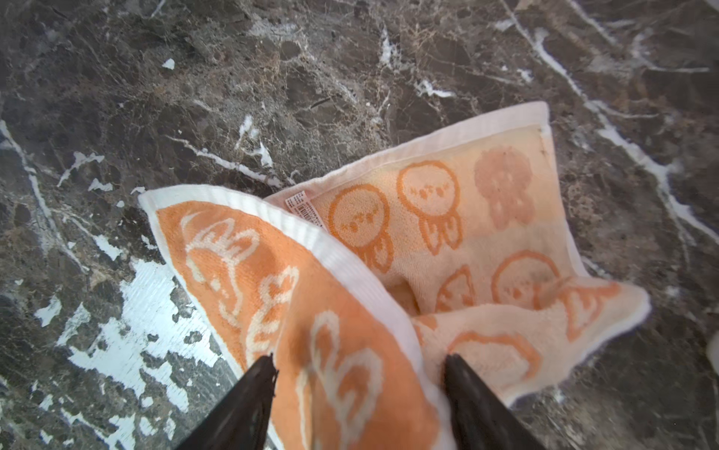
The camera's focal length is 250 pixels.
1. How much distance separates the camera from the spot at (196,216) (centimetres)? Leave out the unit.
17.6
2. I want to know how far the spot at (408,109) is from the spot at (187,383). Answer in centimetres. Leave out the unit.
26.2
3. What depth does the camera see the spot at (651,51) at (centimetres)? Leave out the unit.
18.9
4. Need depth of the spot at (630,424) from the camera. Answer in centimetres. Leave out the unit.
17.5
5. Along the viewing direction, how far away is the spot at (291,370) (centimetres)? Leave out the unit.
11.6
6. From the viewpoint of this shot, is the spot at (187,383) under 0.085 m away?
No.
